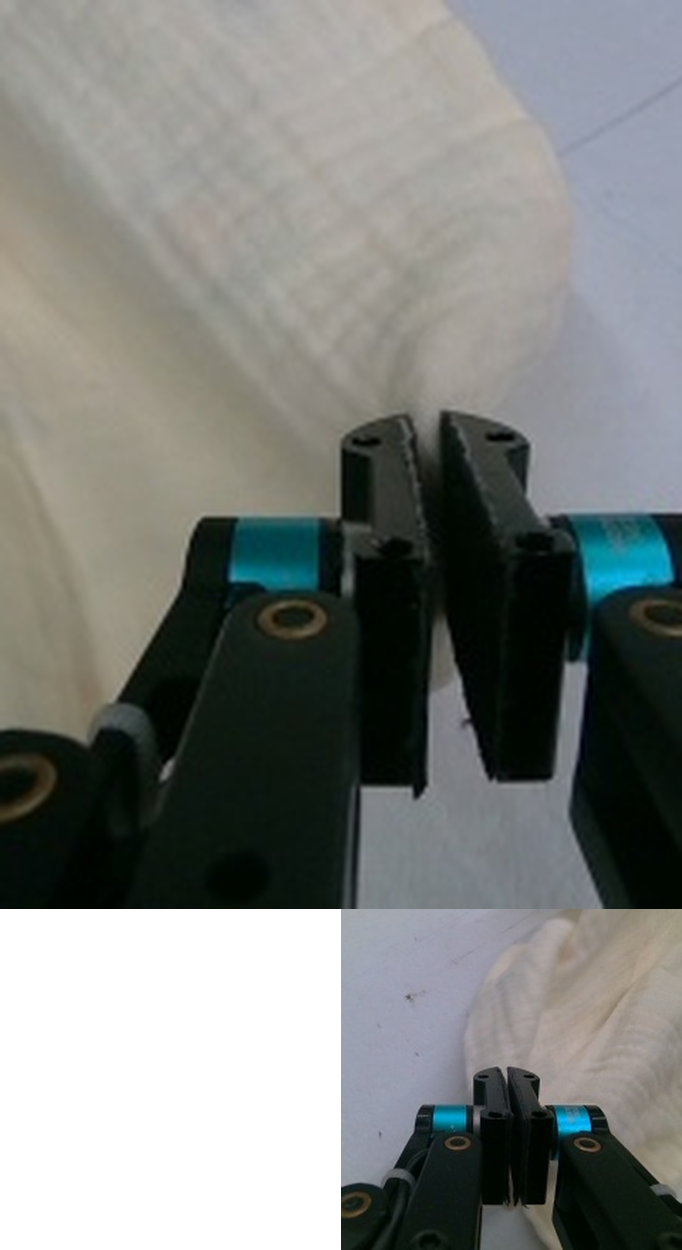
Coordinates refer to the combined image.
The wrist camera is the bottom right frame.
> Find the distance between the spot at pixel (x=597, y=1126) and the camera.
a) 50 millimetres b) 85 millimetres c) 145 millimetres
b) 85 millimetres
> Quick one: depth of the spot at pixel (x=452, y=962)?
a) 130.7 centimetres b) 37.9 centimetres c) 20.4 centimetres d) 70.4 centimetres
c) 20.4 centimetres
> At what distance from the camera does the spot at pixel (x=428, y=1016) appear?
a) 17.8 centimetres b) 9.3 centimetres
a) 17.8 centimetres
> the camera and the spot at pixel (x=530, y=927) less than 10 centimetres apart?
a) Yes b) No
b) No
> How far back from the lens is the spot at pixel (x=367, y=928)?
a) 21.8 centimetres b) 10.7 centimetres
a) 21.8 centimetres
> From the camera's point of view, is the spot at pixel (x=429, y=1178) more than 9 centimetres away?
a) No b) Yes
a) No
